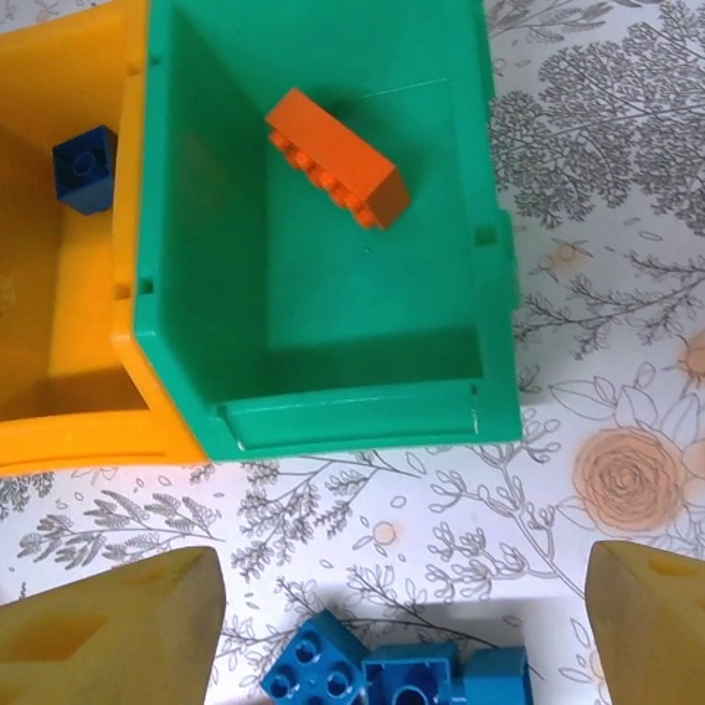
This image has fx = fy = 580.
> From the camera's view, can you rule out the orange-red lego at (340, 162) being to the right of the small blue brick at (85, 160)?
No
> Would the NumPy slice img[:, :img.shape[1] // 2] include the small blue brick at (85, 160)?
Yes
